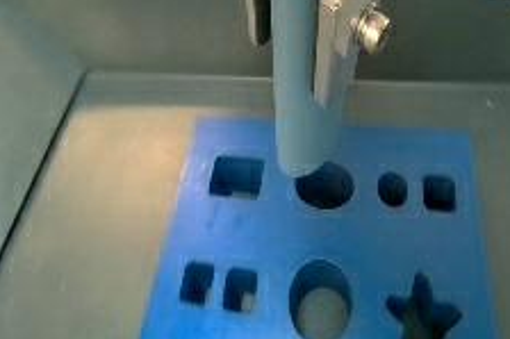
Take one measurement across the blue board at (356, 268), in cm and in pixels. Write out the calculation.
Real span ≈ 22.9 cm
Edge pixels: (158, 268), (483, 268)
Span in the image = 483 - 158 = 325 px
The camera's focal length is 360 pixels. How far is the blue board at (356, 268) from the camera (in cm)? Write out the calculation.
Distance from the camera = focal length · real span / span in the image = 360 · 22.9 / 325 = 25.4 cm
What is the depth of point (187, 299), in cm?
26.4
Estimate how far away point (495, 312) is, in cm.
26.6
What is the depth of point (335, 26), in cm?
11.0
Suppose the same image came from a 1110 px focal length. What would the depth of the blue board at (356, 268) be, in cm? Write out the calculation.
Distance from the camera = focal length · real span / span in the image = 1110 · 22.9 / 325 = 78.2 cm
